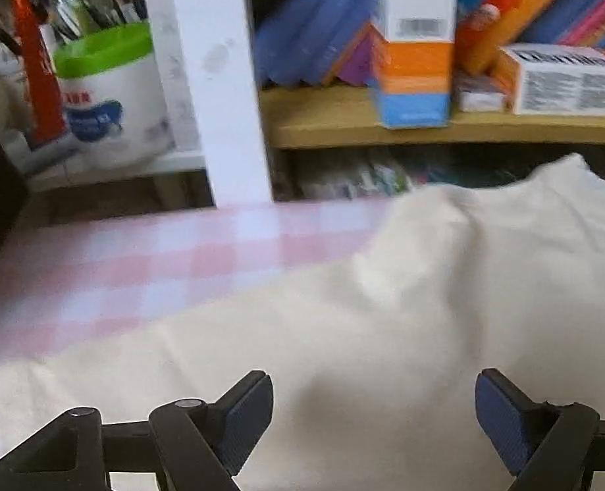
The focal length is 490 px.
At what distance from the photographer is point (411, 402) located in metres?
0.183

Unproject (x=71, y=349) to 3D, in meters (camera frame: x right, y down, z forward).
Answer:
(-0.122, 0.052, 0.232)

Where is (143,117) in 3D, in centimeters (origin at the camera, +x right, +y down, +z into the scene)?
(-12.0, -9.5, 34.7)

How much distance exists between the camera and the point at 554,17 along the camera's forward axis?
1.008 ft

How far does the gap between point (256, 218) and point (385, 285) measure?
10.2cm

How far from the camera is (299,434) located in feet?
0.591

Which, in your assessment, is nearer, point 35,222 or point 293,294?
point 293,294

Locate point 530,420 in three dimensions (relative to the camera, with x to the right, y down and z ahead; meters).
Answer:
(0.048, 0.038, 0.092)

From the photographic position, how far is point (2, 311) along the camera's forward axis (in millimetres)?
260

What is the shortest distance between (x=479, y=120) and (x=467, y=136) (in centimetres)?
1.4

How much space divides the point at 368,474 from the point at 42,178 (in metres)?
0.351

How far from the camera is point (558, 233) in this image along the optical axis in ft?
0.808

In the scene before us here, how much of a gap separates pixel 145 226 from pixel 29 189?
0.144m

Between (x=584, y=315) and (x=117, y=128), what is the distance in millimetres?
329

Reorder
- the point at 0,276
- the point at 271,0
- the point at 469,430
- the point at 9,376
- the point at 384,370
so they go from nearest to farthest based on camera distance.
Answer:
1. the point at 469,430
2. the point at 384,370
3. the point at 9,376
4. the point at 0,276
5. the point at 271,0

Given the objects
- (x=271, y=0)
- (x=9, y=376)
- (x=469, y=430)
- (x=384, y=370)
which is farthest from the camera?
(x=271, y=0)

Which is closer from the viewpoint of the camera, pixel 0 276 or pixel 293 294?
pixel 293 294

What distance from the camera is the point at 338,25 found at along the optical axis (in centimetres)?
32.3

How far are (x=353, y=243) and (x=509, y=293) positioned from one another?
9.1cm

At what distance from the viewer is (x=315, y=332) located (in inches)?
8.65

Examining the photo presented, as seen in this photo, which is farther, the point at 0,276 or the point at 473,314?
the point at 0,276

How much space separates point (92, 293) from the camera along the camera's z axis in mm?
264

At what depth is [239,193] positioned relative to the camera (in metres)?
0.310
